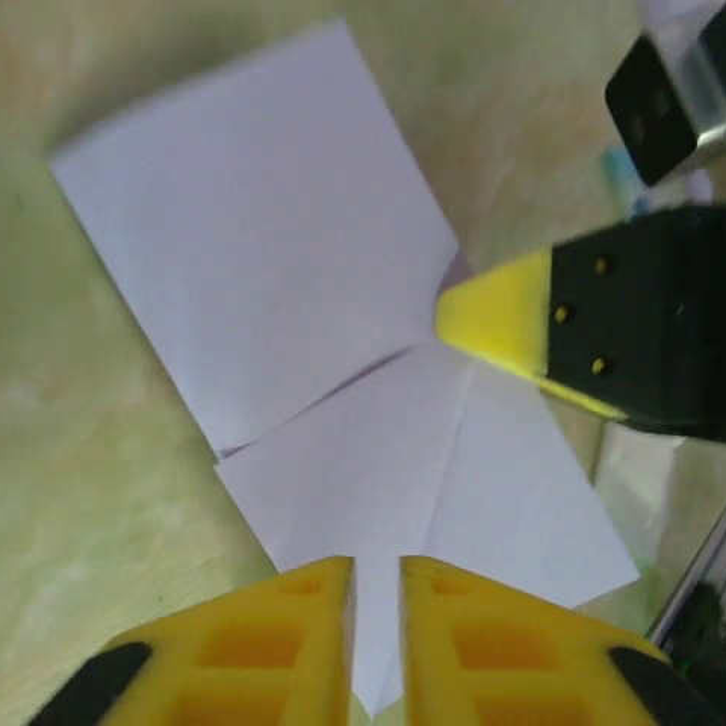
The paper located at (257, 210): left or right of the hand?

Should be left.

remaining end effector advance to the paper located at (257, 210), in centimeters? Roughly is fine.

11cm more.

